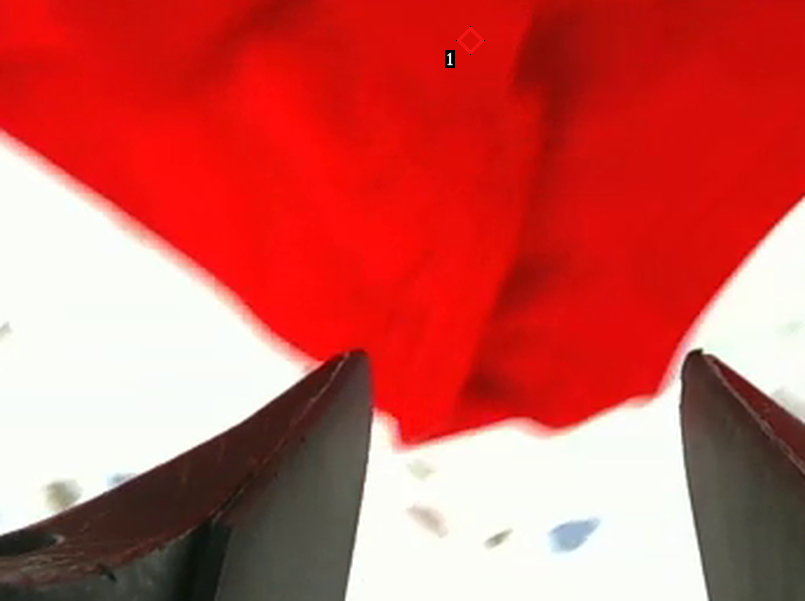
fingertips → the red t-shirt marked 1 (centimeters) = 7.3
